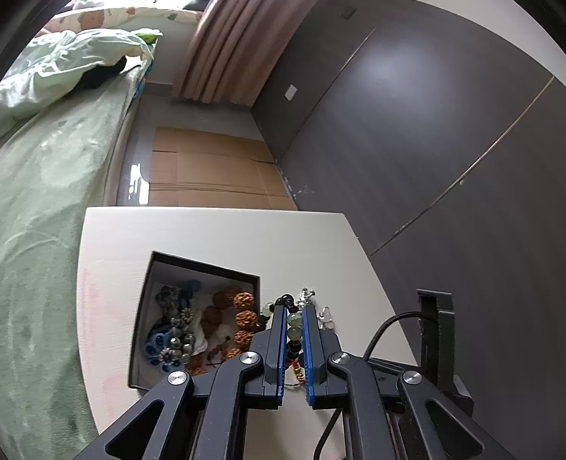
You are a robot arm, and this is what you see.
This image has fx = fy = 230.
Quick one: depth of the dark grey wall panels seen at [462, 158]? Answer in cm. Answer in JSON.
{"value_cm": 50.5}
does the point at [259, 379] exceed 10cm in distance from the camera
Answer in JSON.
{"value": false}
Checking: how far is the point at [177, 315] from the dark grey wall panels seen at [462, 158]? Answer in cm. Answer in JSON.
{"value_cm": 74.4}
farther from camera: the point at [152, 280] or the point at [322, 271]? Answer in JSON.
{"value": "point at [322, 271]"}
What depth does the camera see the point at [437, 143] at? Answer in cm. Answer in JSON.
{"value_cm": 56.8}
When you look at this photo, can you tell me which of the two, the point at [289, 81] or the point at [177, 315], is positioned farther away from the camera that took it? Answer in JSON.
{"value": "point at [289, 81]"}
